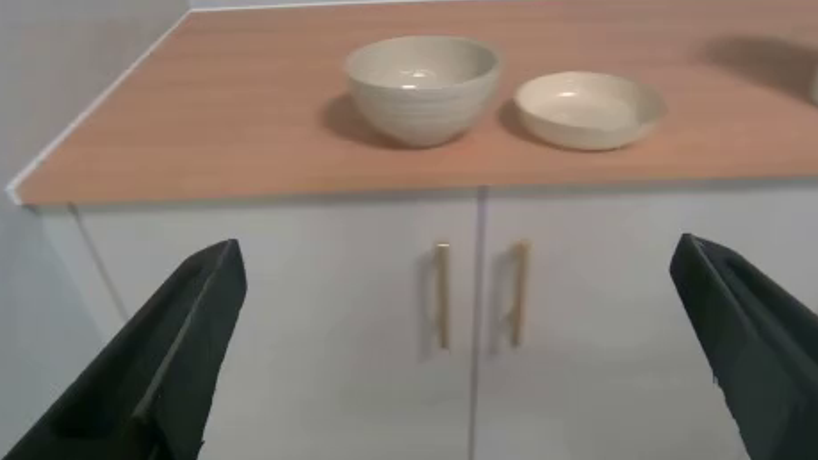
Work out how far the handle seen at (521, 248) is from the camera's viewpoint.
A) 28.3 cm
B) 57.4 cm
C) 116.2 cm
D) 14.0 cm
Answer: B)
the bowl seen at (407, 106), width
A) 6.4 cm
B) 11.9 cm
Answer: B)
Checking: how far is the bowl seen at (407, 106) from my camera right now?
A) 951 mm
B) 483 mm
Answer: B)
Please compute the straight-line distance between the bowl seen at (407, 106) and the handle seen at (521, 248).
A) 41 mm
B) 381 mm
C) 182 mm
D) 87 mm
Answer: C)
